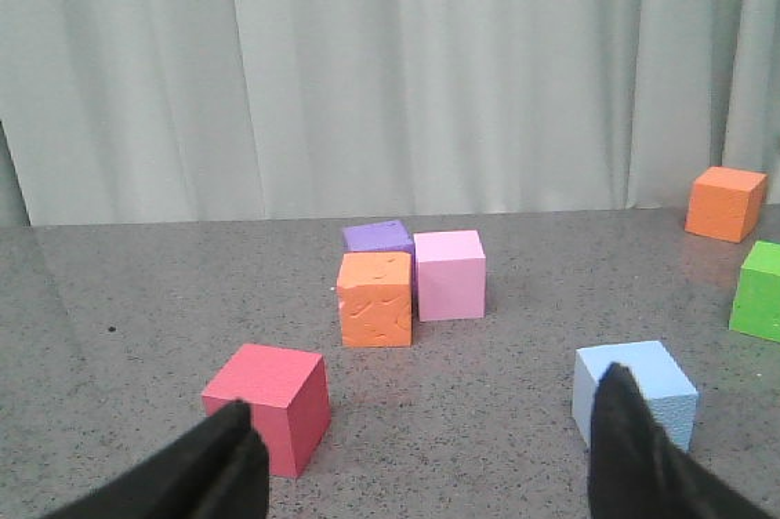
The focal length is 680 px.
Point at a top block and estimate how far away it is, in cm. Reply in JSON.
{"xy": [728, 193], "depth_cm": 72.0}
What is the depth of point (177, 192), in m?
0.825
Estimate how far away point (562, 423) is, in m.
0.490
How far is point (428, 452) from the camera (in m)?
0.469
